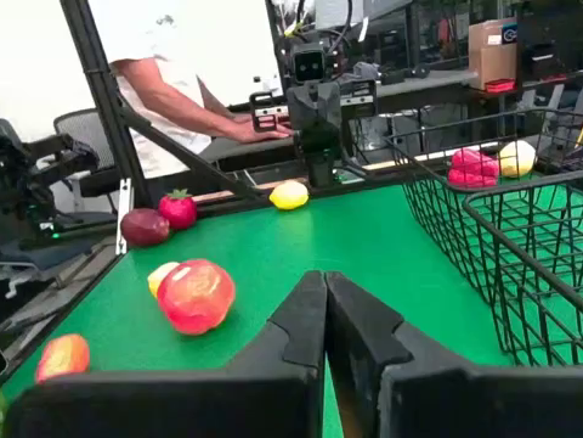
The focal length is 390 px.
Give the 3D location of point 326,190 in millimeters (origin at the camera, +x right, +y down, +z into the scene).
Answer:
(66, -55, 760)

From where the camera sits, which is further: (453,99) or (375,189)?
(453,99)

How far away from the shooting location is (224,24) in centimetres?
307.5

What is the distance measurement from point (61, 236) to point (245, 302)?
1.530ft

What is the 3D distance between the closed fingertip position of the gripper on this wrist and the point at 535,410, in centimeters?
7.5

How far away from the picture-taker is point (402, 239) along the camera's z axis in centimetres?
53.4

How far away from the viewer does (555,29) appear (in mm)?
2370

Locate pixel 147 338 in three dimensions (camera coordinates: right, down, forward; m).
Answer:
(-0.157, 0.130, 0.425)

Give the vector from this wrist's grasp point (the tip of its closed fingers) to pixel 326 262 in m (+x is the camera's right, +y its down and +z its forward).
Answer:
(0.035, 0.037, 0.406)

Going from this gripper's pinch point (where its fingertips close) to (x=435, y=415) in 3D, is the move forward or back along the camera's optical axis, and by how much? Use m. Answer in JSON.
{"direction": "back", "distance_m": 0.065}

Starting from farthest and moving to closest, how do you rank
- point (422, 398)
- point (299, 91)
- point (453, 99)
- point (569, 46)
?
point (569, 46)
point (453, 99)
point (299, 91)
point (422, 398)

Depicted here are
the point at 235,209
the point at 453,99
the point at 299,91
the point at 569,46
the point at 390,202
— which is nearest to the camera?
the point at 299,91

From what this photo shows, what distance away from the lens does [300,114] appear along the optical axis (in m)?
0.543

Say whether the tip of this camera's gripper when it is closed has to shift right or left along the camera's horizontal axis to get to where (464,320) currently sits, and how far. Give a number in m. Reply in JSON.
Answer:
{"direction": "right", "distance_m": 0.147}

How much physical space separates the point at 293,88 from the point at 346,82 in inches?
3.14

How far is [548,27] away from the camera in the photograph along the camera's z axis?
2.368 meters

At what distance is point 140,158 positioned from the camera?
0.740 metres

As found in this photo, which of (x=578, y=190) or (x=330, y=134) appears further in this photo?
(x=330, y=134)

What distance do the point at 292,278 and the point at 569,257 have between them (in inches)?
11.82

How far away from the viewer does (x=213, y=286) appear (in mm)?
382

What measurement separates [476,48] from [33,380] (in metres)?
2.881

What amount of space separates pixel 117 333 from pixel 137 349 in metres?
0.054

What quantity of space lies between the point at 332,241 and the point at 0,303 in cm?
168.6

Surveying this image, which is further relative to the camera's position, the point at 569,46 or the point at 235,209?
the point at 569,46

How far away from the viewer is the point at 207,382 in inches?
1.38

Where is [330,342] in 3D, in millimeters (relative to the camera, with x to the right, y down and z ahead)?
(9, 28, 91)

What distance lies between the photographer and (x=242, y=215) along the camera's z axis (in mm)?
761
